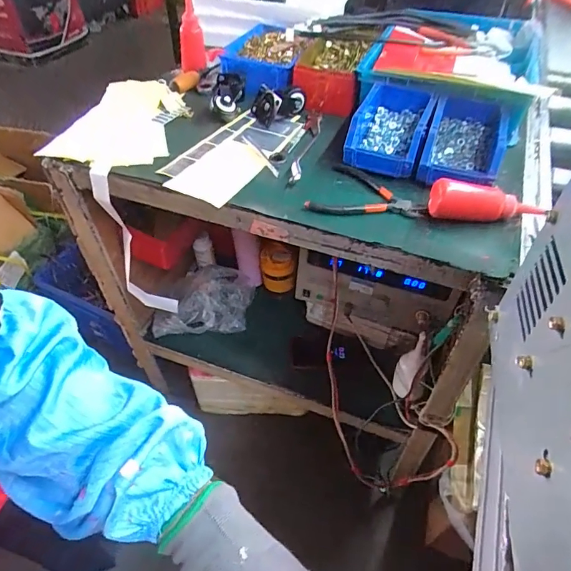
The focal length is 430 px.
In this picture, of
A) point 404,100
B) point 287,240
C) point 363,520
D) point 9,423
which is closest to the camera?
point 9,423

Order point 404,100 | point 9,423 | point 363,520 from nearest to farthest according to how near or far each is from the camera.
1. point 9,423
2. point 404,100
3. point 363,520

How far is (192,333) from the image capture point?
0.94m

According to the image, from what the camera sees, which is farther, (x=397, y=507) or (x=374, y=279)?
(x=397, y=507)

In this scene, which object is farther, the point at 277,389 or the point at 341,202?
the point at 277,389

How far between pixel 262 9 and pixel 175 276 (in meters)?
0.63

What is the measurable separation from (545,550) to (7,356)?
0.40 meters

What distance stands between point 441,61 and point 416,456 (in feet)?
2.48

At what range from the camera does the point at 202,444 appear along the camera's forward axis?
32.1 centimetres

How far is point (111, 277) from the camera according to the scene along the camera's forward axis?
32.65 inches

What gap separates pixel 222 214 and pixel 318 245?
0.14m

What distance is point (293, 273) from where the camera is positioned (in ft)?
3.23

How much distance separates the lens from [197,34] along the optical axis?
2.655 ft

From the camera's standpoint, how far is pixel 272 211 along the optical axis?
1.845 ft

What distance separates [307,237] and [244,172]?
18.1 centimetres

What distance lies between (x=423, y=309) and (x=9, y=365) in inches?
29.47

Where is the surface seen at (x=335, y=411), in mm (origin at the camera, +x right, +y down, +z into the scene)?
(102, 255, 874)

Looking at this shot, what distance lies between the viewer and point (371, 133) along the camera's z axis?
26.49 inches

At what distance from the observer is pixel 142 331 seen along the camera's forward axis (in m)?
0.97

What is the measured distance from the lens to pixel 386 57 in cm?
73.3

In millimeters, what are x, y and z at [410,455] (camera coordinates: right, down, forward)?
(252, 344, 869)

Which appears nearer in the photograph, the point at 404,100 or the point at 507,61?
the point at 404,100

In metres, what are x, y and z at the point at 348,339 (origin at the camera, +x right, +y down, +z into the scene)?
(0.140, 0.120, 0.961)
